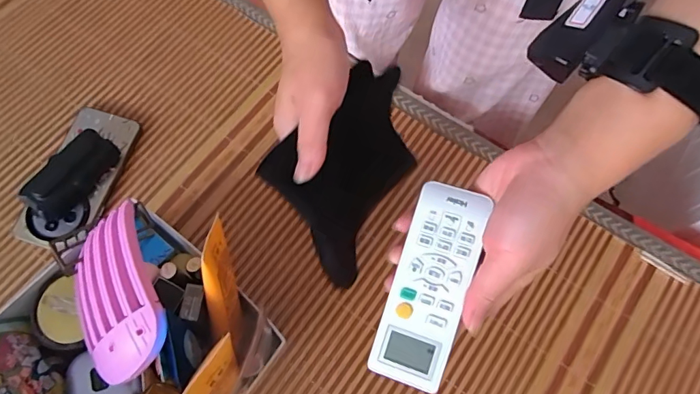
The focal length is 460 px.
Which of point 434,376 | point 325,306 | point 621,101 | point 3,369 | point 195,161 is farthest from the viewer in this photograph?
point 195,161

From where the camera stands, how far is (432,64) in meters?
0.620

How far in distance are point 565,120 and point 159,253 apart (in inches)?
14.12

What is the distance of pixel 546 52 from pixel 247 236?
1.068 feet

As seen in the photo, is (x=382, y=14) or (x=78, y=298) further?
(x=382, y=14)

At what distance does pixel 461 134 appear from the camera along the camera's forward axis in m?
0.565

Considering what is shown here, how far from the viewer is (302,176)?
0.316m

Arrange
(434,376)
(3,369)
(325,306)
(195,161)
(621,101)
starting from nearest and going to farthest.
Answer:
(621,101), (434,376), (3,369), (325,306), (195,161)

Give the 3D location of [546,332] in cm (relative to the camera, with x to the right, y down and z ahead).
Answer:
(19.2, 13.6, 48.4)

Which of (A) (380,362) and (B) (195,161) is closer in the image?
(A) (380,362)

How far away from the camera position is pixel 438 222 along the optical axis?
313 mm

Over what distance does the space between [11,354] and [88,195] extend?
18.4cm

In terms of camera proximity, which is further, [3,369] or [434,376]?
[3,369]

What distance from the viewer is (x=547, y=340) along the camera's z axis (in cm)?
48.1

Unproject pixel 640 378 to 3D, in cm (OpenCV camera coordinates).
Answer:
(27.8, 17.8, 48.4)

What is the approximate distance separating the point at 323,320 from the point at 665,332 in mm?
344

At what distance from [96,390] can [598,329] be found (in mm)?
477

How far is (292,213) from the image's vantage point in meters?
0.506

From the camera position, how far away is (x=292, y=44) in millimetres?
306

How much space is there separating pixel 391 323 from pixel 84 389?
0.267 m

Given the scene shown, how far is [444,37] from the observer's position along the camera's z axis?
22.40 inches

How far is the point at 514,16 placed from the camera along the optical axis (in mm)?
487

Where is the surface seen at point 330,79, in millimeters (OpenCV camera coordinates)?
(-14, -76, 299)
